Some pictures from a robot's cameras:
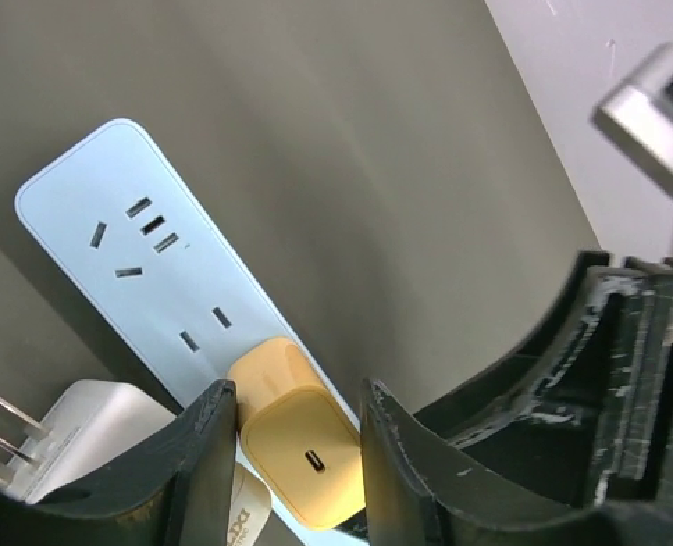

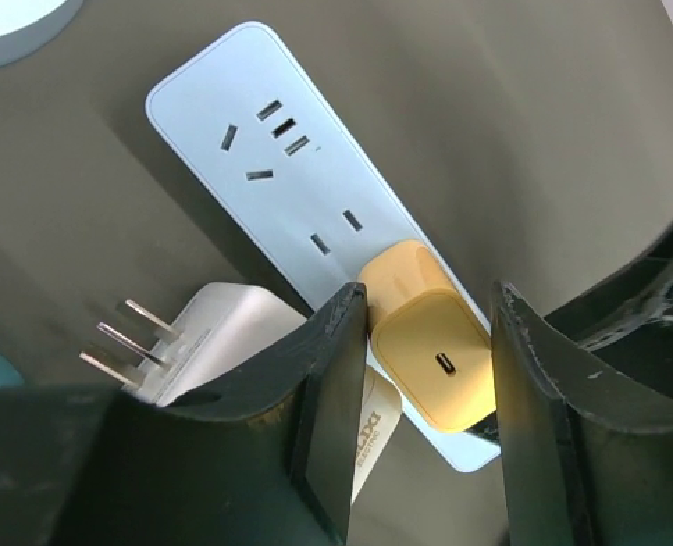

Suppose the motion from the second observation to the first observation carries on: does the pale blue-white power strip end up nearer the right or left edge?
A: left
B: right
A: left
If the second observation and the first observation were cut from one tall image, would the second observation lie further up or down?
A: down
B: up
A: down
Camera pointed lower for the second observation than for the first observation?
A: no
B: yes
B: yes
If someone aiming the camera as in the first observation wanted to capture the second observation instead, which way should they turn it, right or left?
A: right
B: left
B: left
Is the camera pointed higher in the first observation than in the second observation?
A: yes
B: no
A: yes
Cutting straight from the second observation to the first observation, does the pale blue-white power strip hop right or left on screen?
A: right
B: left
B: left
